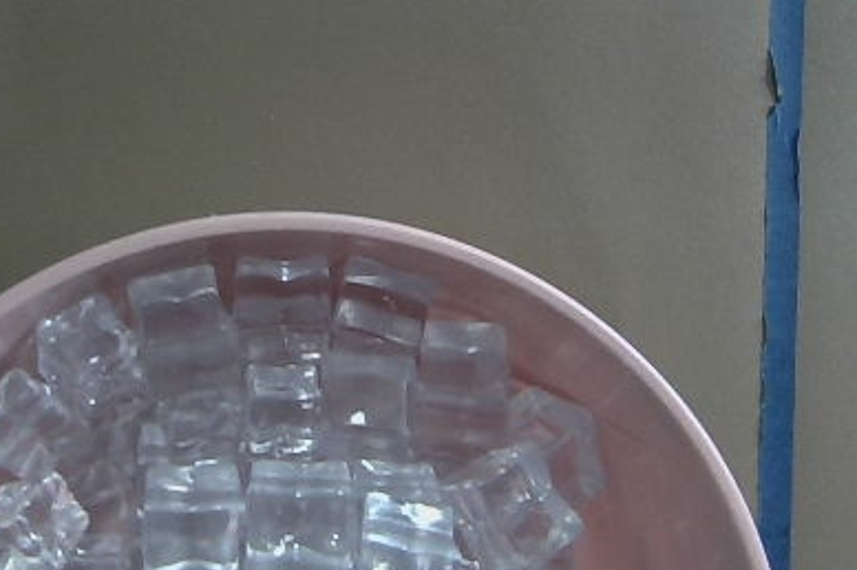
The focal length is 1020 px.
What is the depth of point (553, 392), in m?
0.248
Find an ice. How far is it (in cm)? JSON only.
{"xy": [305, 518], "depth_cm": 24.1}
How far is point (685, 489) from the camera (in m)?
0.217
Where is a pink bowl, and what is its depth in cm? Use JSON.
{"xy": [672, 568], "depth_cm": 23.5}
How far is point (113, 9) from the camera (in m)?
0.291
